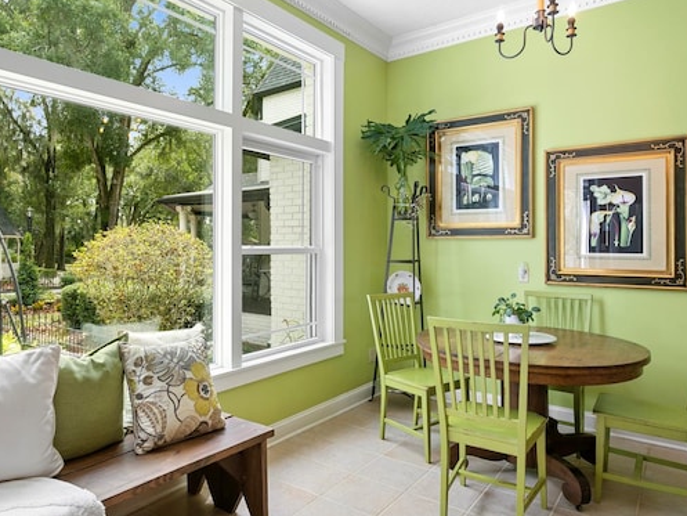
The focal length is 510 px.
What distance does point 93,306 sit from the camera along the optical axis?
2.46 m

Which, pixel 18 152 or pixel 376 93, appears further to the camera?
pixel 376 93

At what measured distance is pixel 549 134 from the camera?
3.79 metres

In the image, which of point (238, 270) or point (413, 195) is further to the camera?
point (413, 195)

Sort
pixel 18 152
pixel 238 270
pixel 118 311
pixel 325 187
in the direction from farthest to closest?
pixel 325 187
pixel 238 270
pixel 118 311
pixel 18 152

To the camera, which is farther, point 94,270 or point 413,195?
point 413,195

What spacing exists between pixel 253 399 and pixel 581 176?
2701 millimetres

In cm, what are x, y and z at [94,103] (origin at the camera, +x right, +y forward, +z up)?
(-122, 238, 76)

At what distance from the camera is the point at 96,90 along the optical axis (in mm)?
2293

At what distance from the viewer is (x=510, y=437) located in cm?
231

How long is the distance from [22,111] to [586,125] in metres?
3.47

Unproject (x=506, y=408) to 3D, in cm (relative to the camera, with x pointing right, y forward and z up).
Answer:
(71, 231, -66)

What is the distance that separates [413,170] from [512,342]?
1995 millimetres

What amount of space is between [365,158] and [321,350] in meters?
1.63

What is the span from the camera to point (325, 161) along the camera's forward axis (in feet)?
12.7

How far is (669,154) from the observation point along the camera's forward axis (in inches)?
133

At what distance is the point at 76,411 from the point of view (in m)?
1.94

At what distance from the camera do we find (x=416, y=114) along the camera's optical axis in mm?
4339

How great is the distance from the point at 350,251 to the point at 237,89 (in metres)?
1.60

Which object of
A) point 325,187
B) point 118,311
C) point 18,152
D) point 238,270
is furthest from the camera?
point 325,187

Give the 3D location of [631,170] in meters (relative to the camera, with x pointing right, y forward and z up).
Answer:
(1.90, 3.51, 0.58)

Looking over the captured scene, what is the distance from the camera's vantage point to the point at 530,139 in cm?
384

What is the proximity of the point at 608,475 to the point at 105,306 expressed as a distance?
265 cm
